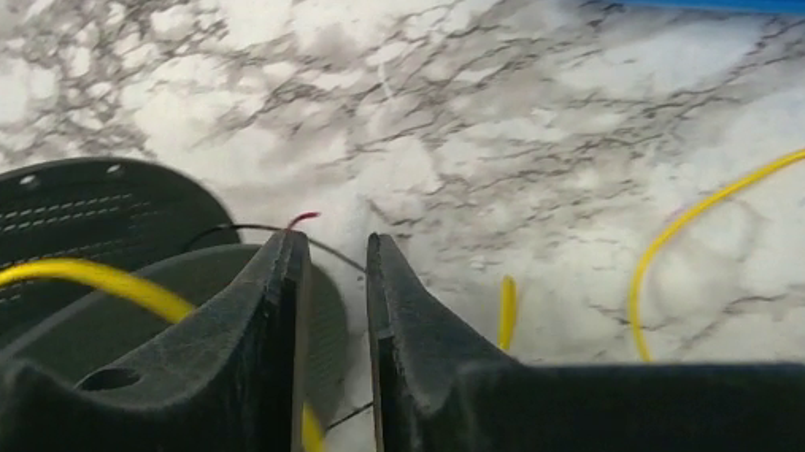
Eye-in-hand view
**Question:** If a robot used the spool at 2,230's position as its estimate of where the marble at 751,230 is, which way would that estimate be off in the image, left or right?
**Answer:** left

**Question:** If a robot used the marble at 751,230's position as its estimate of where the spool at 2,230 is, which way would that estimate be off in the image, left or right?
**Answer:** right

